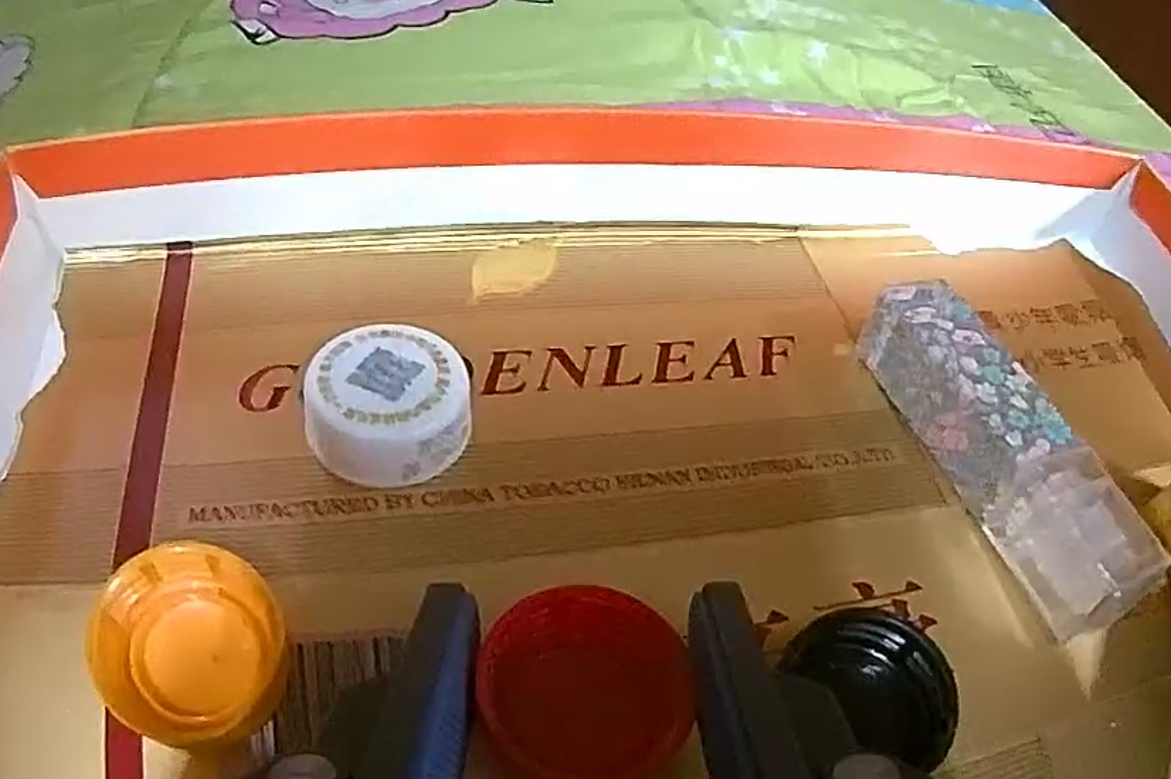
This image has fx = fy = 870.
Would you mind estimating how wide the white cap at [382, 388] is in millimeters? A rough figure will do. Answer in JSON.
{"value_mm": 29}
Between the orange cap at [185, 638] and the black cap at [878, 664], how far is it in millimeters? A rough figure will do. Answer in JSON.
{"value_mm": 101}
For the orange cap at [185, 638] and the white cap at [382, 388], which is farther from the camera? Answer in JSON.
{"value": "white cap"}
